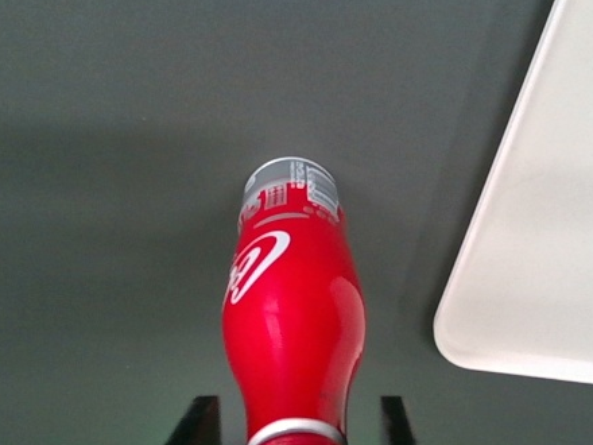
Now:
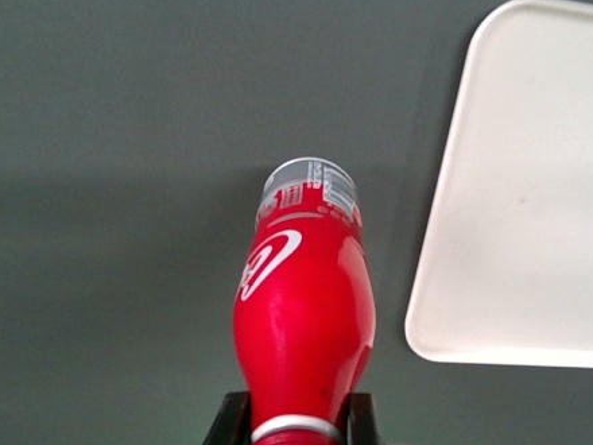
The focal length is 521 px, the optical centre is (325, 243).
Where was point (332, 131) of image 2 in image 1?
[370, 59]
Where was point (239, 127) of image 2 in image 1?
[245, 41]
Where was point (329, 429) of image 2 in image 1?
moved
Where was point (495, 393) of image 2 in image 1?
[531, 411]
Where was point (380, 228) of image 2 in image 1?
[419, 197]
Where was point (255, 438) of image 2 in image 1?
moved
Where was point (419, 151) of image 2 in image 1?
[483, 98]
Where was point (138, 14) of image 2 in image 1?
out of view
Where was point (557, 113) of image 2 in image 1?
out of view
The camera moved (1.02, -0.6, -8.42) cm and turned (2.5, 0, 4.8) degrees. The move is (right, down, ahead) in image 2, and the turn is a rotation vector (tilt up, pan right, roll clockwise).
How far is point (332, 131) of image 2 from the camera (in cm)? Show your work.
In image 1: (370, 59)
Lens distortion: small
Corrected for the turn = (370, 59) rotated by (-2.5, 0, -4.8) degrees = (355, 81)
Parallax in y = 81 - 131 = -50 px
Pixels from centre = 81 - 243 = -162 px
Depth = (focal length * move down - pixels from centre * move ahead) / parallax = (521 * (-0.6) - (-162) * (-8.42)) / (-50) = (-312.6 - 1364.04) / (-50) = -1676.64 / (-50) = 33.5 cm
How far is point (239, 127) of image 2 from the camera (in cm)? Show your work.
In image 1: (245, 41)
Lens distortion: small
Corrected for the turn = (245, 41) rotated by (-2.5, 0, -4.8) degrees = (231, 74)
Parallax in y = 74 - 127 = -53 px
Pixels from centre = 74 - 243 = -169 px
Depth = (focal length * move down - pixels from centre * move ahead) / parallax = (521 * (-0.6) - (-169) * (-8.42)) / (-53) = (-312.6 - 1422.98) / (-53) = -1735.58 / (-53) = 32.7 cm
